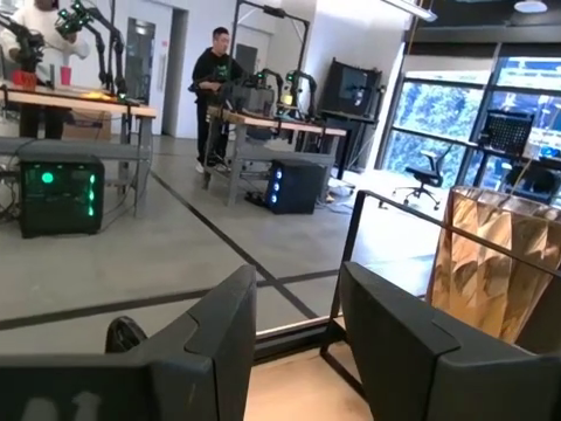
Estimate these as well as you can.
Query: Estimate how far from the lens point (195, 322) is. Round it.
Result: About 7 cm
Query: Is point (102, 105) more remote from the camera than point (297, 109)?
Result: No
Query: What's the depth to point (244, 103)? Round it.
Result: About 340 cm
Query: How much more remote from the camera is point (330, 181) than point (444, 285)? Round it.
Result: About 450 cm
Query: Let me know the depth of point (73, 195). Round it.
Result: About 222 cm
